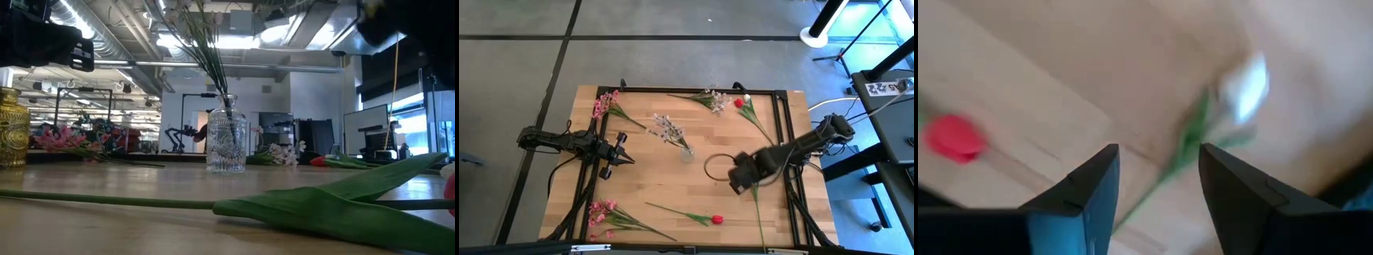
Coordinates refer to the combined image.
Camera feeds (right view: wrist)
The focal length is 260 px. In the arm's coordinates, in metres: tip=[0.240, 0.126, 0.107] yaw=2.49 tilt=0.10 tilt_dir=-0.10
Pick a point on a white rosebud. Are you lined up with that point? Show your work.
White rosebud: at (1245, 89)
Spot straight below the gripper: (1161, 77)
Offset right in the image ≈ 0.070 m
Offset up in the image ≈ -0.009 m
Image right, in the arm's axes = (cos(yaw), sin(yaw)) = (cos(2.49), sin(2.49)) = (-0.795, 0.606)
Image up, in the arm's axes = (-sin(yaw), cos(yaw)) = (-0.606, -0.795)
Move = offset right * image right + offset up * image up = 0.070 * (-0.795, 0.606) + (-0.009) * (-0.606, -0.795) = (-0.050, 0.050) m
Goal = tip + move = (0.240, 0.126) + (-0.050, 0.050) = (0.190, 0.176) m
Distance to move = sqrt((-0.050)^2 + 0.050^2) = 0.071 m
Lined up (within 0.02 m)? 0.071 >= 0.02, so no
